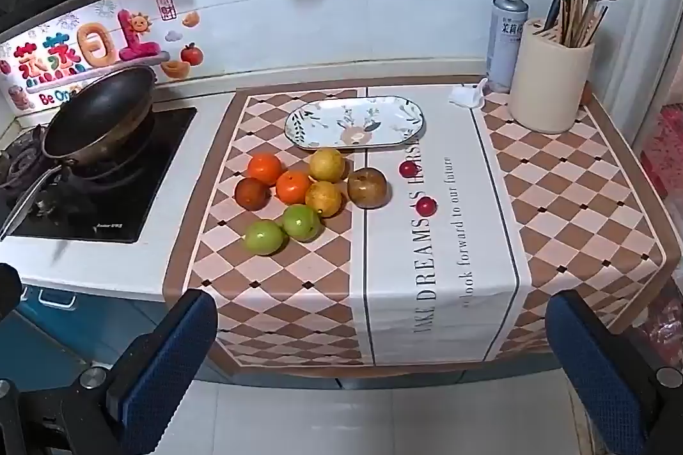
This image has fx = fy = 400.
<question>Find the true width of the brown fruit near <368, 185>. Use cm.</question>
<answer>6 cm.</answer>
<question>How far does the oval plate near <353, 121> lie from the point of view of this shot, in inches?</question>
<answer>32 in.</answer>
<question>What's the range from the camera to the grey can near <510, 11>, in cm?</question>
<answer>73 cm.</answer>
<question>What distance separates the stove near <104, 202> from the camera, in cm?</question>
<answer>68 cm.</answer>
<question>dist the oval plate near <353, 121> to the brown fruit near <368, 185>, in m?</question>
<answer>0.23 m.</answer>
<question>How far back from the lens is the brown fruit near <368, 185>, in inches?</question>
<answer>25 in.</answer>
